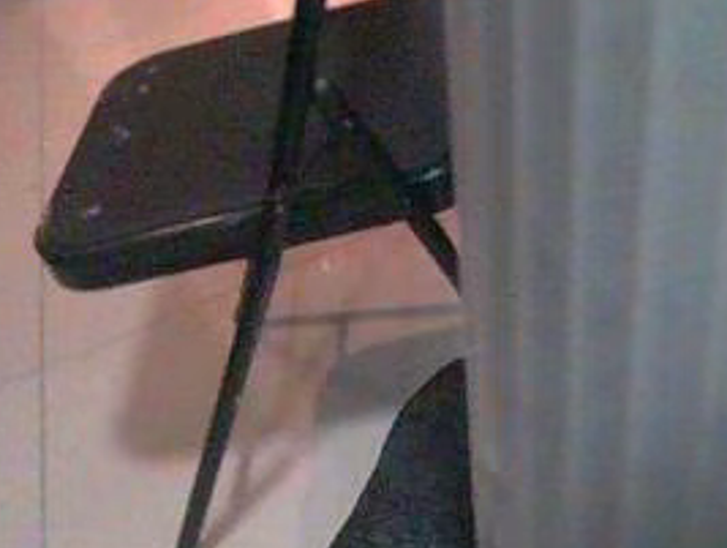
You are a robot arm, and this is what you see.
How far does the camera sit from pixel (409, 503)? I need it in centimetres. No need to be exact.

Its depth is about 7 cm.

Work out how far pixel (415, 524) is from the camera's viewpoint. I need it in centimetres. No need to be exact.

Somewhere near 7 cm.

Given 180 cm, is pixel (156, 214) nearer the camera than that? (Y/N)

Y

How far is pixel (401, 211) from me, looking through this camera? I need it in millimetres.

About 840 mm from the camera.

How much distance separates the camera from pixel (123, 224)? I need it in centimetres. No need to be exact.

Maybe 92 cm.

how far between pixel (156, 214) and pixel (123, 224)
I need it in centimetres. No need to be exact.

About 3 cm.

